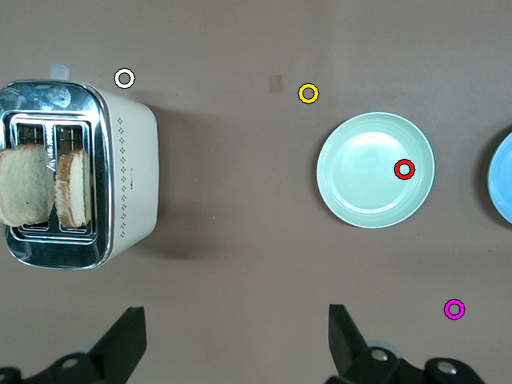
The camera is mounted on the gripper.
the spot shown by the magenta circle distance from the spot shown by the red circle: 28.4 cm
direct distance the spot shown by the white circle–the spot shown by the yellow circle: 32.8 cm
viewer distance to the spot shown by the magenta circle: 57.6 cm
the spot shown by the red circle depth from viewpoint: 53.9 cm
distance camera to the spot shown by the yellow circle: 53.9 cm
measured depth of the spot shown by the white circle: 55.3 cm
